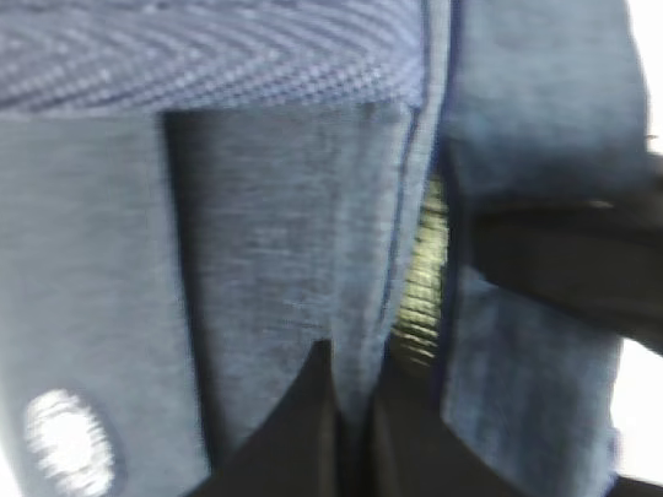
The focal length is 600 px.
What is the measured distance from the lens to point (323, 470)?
73 mm

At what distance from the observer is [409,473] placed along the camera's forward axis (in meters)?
0.073

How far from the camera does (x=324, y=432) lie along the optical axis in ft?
0.272

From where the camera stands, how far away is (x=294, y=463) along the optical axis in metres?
0.075

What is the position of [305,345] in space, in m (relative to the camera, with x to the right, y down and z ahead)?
(-0.006, 0.023, 0.141)

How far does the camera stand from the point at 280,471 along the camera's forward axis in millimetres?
72

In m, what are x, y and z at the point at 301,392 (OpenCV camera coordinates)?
(-0.005, 0.022, 0.095)

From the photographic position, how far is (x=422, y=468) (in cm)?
7.5

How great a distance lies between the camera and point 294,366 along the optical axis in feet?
0.472

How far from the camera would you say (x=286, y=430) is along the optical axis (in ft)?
0.274

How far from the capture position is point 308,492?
6.7 centimetres
